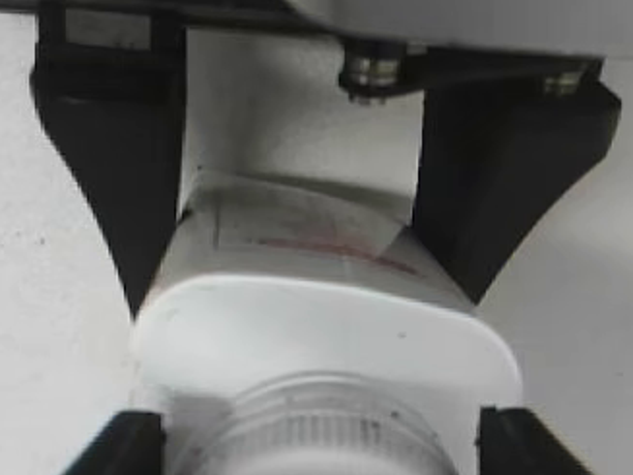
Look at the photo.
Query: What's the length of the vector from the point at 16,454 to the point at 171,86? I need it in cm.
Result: approx. 11.6 cm
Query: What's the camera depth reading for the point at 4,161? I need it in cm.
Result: approx. 22.1 cm
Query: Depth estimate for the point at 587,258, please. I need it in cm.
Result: approx. 23.4 cm
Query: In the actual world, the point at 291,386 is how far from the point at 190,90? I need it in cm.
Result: approx. 11.7 cm
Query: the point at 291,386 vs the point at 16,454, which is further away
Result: the point at 16,454
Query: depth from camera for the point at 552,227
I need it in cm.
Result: approx. 23.2 cm
